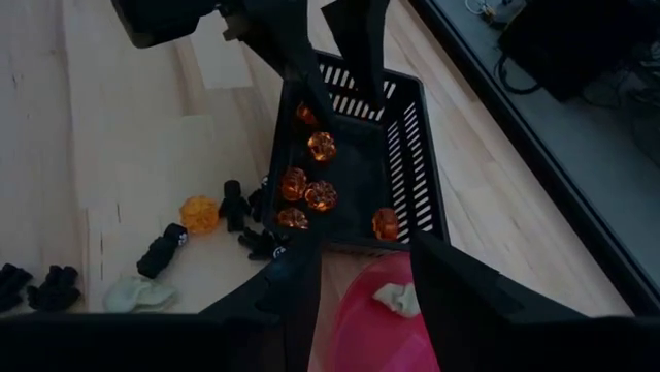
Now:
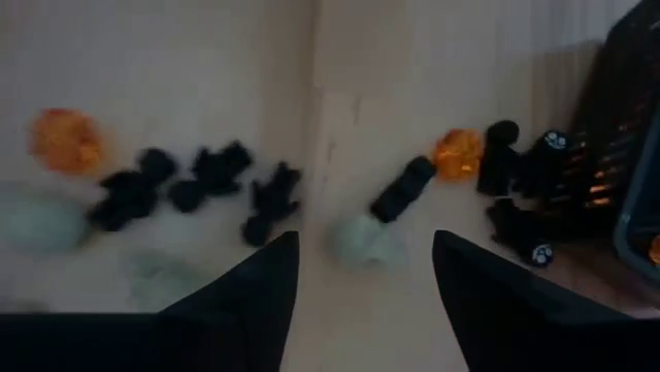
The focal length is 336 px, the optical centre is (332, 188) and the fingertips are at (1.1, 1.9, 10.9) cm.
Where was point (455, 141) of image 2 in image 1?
[190, 205]
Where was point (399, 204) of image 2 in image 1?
[162, 261]
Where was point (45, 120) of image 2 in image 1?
out of view
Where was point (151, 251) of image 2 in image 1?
out of view
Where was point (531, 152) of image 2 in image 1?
[253, 193]
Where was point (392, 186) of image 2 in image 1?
[150, 250]
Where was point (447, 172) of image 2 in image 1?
[194, 227]
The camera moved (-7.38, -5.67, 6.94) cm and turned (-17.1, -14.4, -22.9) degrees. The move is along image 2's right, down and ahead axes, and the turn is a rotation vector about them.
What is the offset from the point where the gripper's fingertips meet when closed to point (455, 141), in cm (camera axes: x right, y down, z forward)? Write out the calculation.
Same point in image 1: (190, 205)
Lens distortion: small
Without the rotation = (190, 205) rotated by (17.1, 14.4, 22.9) degrees = (300, 67)
Shift in x = 300 - 455 = -155 px
Pixels from centre = 300 - 332 = -32 px
Depth = (focal length * move right - pixels from centre * move ahead) / shift = (336 * (-7.38) - (-32) * 6.94) / (-155) = (-2479.68 - (-222.08)) / (-155) = -2257.6 / (-155) = 14.6 cm
Right of the camera = (x - centre x) * depth / focal length = (455 - 332) * 14.6 / 336 = 5.3 cm
Down from the camera = (y - centre y) * depth / focal length = (141 - 188) * 14.6 / 336 = -2.0 cm
From the fingertips = (right, down, depth) - fingertips = (5.3, -2.0, 14.6) - (1.1, 1.9, 10.9) = (4.2, -3.9, 3.7) cm
If I closed now, would that point be between the fingertips? no
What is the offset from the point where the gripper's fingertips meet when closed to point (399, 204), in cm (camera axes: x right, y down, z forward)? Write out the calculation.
Same point in image 1: (162, 261)
Lens distortion: small
Without the rotation = (162, 261) rotated by (17.1, 14.4, 22.9) degrees = (261, 110)
Shift in x = 261 - 399 = -138 px
Pixels from centre = 261 - 332 = -71 px
Depth = (focal length * move right - pixels from centre * move ahead) / shift = (336 * (-7.38) - (-71) * 6.94) / (-138) = (-2479.68 - (-492.74)) / (-138) = -1986.94 / (-138) = 14.4 cm
Right of the camera = (x - centre x) * depth / focal length = (399 - 332) * 14.4 / 336 = 2.9 cm
Down from the camera = (y - centre y) * depth / focal length = (204 - 188) * 14.4 / 336 = 0.7 cm
From the fingertips = (right, down, depth) - fingertips = (2.9, 0.7, 14.4) - (1.1, 1.9, 10.9) = (1.8, -1.2, 3.5) cm
If I closed now, would that point be between the fingertips? no
